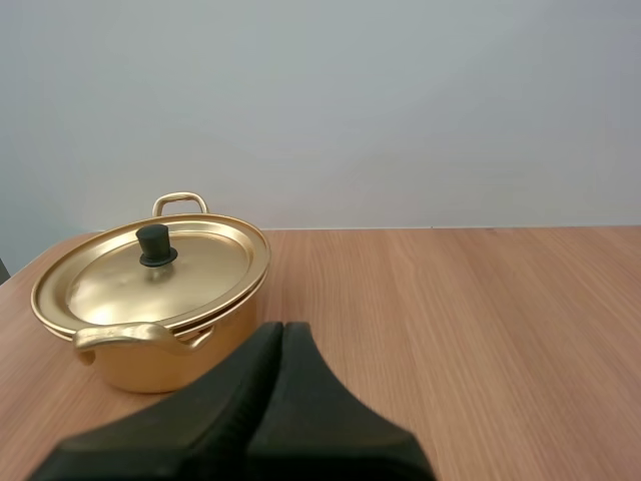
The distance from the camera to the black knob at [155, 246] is 0.284 metres.
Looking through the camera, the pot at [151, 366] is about 0.258 metres away.
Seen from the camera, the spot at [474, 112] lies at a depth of 0.430 metres.
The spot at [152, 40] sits 0.399 metres from the camera.
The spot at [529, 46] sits 0.394 metres from the camera.
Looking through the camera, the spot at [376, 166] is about 0.465 metres away.
